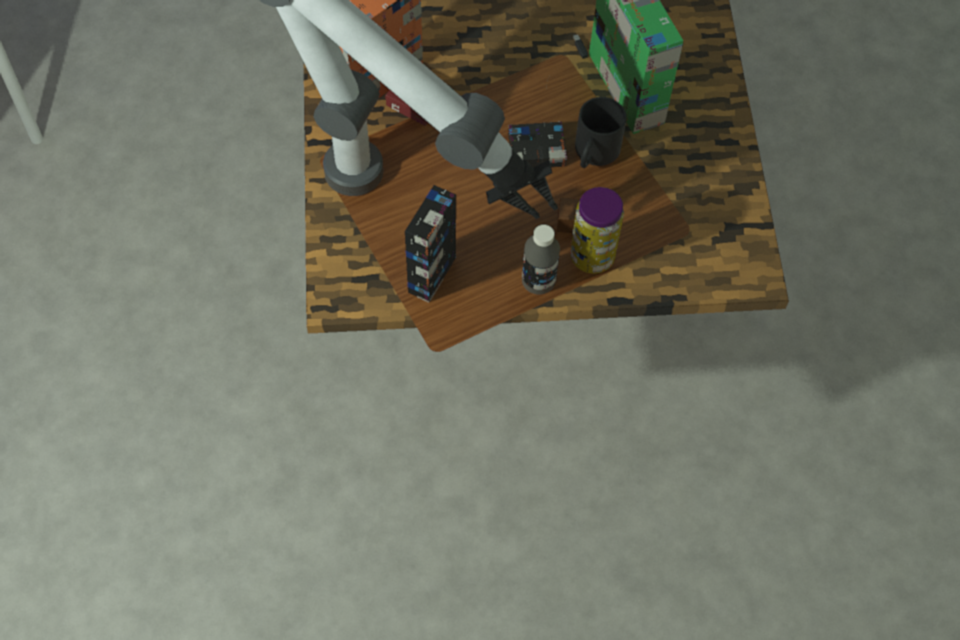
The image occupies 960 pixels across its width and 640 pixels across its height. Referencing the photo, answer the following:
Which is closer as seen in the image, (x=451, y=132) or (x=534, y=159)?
(x=451, y=132)

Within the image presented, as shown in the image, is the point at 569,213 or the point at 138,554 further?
the point at 138,554

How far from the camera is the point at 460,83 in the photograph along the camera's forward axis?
240.0cm

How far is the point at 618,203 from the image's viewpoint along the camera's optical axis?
211.0 cm

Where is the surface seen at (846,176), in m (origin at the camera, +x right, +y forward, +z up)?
(0.878, 3.335, 0.344)

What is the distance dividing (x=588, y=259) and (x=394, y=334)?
3.287 ft

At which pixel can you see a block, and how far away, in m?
[567,214], 2.228 m

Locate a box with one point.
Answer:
[636, 57]

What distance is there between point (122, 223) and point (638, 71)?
1.485 m

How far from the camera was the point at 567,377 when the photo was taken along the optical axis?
306.7 centimetres

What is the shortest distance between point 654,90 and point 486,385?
981mm

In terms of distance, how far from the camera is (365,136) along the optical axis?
7.210ft

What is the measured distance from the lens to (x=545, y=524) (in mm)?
2905

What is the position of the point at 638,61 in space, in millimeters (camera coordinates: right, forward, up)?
(253, 2221, 412)

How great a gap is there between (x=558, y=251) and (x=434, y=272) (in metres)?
0.193

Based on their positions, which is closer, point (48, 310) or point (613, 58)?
point (613, 58)

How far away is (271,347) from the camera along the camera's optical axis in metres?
3.089

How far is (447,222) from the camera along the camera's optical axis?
2.091 meters

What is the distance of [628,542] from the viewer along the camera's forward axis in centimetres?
288.9
